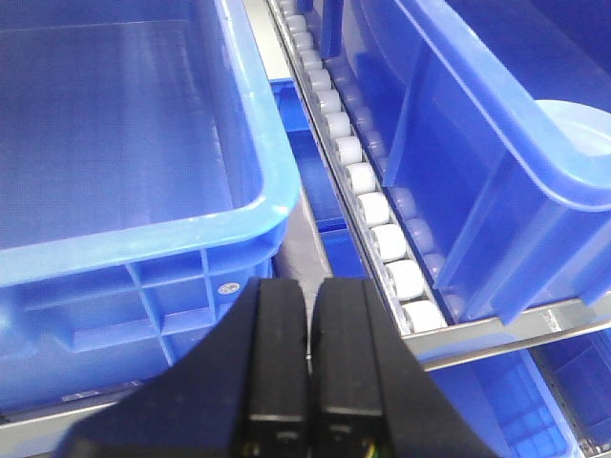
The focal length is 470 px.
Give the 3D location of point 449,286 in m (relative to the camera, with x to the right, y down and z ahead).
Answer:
(0.110, 0.056, 0.336)

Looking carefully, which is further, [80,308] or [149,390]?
[80,308]

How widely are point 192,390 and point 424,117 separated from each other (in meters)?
0.276

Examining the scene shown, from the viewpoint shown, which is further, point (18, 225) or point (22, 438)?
point (18, 225)

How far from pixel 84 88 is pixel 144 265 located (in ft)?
1.153

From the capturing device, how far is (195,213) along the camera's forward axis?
1.236ft

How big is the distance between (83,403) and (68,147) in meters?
0.237

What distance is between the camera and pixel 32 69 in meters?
0.483

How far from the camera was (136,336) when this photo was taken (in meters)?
0.219

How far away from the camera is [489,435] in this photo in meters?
0.738

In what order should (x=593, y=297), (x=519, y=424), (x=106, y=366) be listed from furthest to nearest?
(x=519, y=424), (x=593, y=297), (x=106, y=366)

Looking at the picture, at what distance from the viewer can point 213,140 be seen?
0.430 metres

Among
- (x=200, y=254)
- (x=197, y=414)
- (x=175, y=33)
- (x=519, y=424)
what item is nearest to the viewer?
(x=197, y=414)

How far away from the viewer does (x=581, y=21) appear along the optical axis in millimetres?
560

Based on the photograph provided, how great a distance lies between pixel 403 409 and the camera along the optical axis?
74 mm

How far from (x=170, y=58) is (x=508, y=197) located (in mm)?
397

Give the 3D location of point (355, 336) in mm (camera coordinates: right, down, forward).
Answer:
(12, 25, 92)

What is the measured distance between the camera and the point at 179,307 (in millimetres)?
223

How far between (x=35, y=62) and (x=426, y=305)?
45.1 cm

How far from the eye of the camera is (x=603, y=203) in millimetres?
179

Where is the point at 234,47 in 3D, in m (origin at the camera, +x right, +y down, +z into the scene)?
(-0.032, -0.085, 0.248)

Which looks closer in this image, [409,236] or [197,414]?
[197,414]

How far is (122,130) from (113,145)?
21mm
